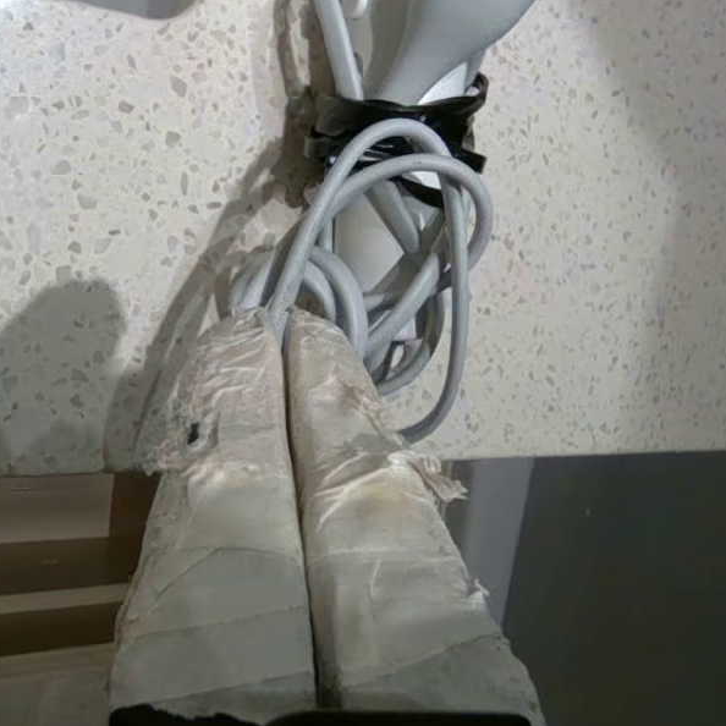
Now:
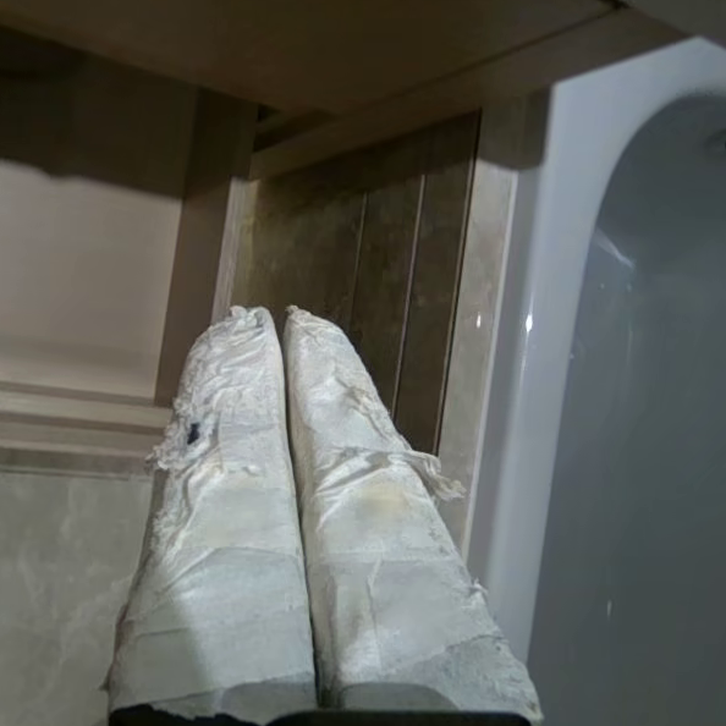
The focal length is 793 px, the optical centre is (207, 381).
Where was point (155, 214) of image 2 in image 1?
hidden
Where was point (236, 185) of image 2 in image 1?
hidden
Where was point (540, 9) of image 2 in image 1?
hidden
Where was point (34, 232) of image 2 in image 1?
out of view
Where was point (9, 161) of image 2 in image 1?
out of view
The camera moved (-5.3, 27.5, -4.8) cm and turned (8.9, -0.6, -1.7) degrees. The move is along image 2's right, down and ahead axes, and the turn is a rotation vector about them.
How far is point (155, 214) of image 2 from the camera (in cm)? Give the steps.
Same point in image 1: hidden, so can't triangulate
Estimated depth: about 83.7 cm
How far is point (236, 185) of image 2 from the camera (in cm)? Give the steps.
Same point in image 1: hidden, so can't triangulate
Estimated depth: about 78.5 cm
